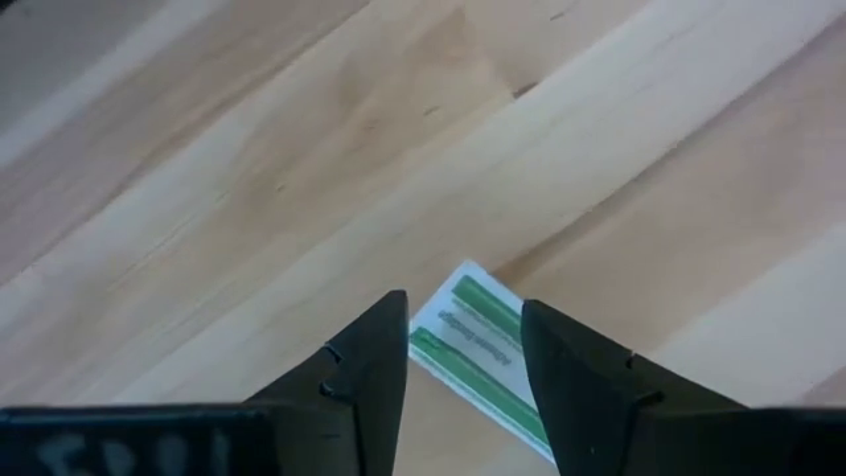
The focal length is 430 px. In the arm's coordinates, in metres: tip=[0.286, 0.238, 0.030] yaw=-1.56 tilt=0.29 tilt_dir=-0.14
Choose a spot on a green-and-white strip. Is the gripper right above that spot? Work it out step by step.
Green-and-white strip: pixel (465, 348)
Going straight down, the gripper lands at: (457, 301)
Gap right in the image: about 0.003 m
Gap up in the image: about -0.015 m
Image right, in the arm's axes = (cos(yaw), sin(yaw)) = (cos(-1.56), sin(-1.56)) = (0.011, -1.000)
Image up, in the arm's axes = (-sin(yaw), cos(yaw)) = (1.000, 0.011)
Move = gap right * image right + gap up * image up = 0.003 * (0.011, -1.000) + (-0.015) * (1.000, 0.011) = (-0.015, -0.003) m
Target = tip + move = (0.286, 0.238) + (-0.015, -0.003) = (0.271, 0.235) m
Length of the move = sqrt((-0.015)^2 + (-0.003)^2) = 0.015 m
Lined up (within 0.02 m)? 0.015 < 0.02, so yes
